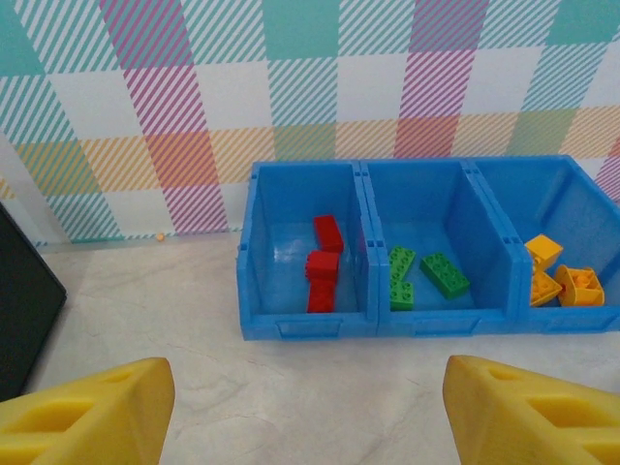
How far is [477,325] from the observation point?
422 mm

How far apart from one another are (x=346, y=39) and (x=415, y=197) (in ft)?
0.794

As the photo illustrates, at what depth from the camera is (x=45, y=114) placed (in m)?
0.480

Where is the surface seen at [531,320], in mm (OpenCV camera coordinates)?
(250, 95, 416)

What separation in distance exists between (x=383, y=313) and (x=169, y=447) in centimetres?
25.9

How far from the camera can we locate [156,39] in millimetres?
434

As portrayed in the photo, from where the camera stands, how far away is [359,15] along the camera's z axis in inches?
17.19

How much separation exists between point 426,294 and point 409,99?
0.262 meters

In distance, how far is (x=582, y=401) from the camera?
0.223 ft

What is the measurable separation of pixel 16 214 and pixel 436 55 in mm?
647

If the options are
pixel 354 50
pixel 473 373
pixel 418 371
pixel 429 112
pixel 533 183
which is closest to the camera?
pixel 473 373

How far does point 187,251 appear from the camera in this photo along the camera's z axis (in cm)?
58.0

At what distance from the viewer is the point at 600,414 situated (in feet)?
0.211

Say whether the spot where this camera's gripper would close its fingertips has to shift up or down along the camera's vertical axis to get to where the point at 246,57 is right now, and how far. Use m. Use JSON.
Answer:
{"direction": "up", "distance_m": 0.248}

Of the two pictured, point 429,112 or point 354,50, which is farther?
point 429,112

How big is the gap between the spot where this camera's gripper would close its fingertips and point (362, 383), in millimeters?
362

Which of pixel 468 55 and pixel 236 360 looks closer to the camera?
pixel 236 360

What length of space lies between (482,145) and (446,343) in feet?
0.995

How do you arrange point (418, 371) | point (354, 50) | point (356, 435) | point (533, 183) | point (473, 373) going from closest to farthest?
point (473, 373) < point (356, 435) < point (418, 371) < point (354, 50) < point (533, 183)

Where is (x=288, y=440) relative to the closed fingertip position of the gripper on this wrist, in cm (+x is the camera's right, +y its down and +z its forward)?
(-1.7, 17.4, 29.0)

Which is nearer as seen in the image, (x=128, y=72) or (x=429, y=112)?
(x=128, y=72)

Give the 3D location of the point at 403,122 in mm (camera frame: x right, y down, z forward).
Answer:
(139, -156, 533)

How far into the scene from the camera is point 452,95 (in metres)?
0.511

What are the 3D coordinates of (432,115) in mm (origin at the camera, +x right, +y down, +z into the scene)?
(179, -165, 529)

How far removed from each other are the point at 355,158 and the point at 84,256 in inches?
17.22

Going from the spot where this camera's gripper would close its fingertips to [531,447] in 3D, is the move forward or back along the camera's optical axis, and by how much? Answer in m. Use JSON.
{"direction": "back", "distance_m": 0.033}

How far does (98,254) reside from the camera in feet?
1.903
